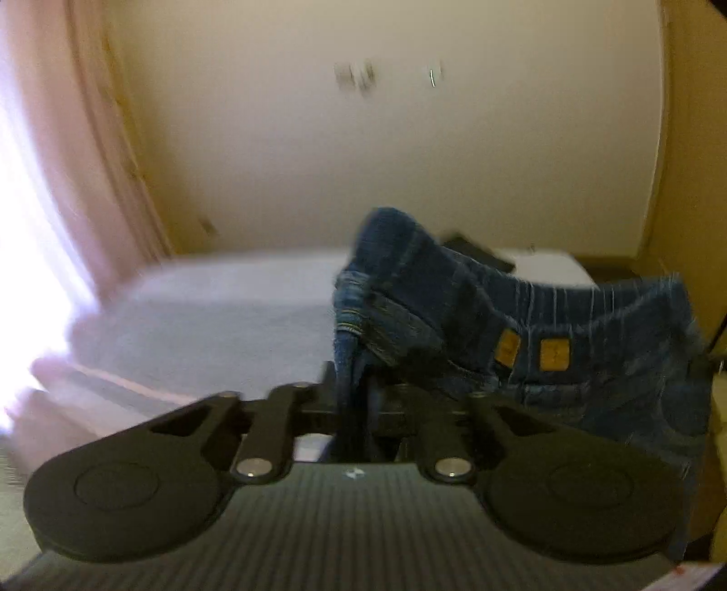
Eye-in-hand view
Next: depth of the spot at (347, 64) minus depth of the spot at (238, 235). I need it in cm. -59 centimeters.
